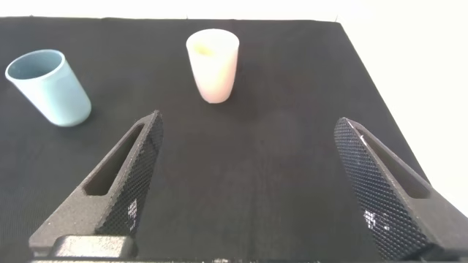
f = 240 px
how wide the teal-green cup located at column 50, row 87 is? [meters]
0.074
